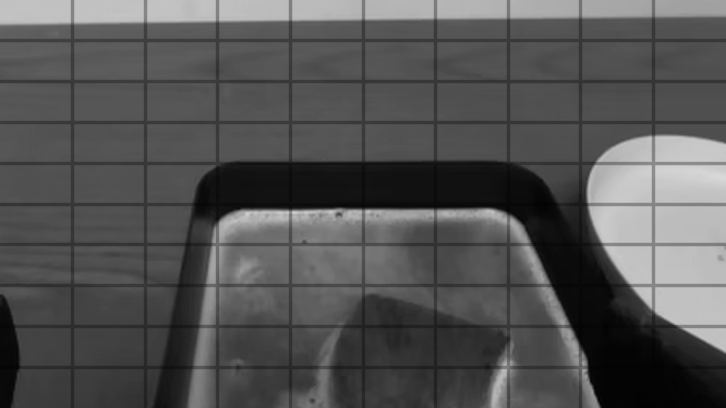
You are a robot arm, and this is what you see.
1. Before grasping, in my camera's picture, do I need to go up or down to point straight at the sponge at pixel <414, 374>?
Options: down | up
down
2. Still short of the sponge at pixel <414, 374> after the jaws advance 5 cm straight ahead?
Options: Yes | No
Yes
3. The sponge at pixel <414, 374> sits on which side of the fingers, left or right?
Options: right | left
right
